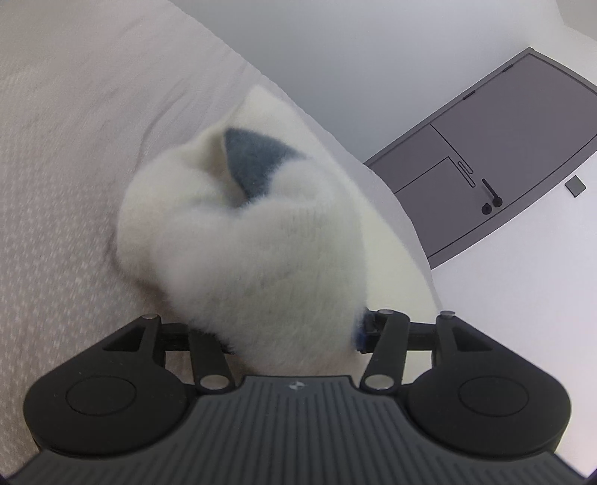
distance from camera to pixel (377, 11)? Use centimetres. 107.9 cm.
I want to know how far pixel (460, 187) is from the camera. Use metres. 1.145 m.
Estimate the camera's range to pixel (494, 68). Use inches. 50.3 in.
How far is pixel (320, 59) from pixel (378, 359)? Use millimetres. 1553 mm.
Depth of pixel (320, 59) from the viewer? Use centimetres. 127.9 cm.
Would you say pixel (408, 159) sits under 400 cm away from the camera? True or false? True.
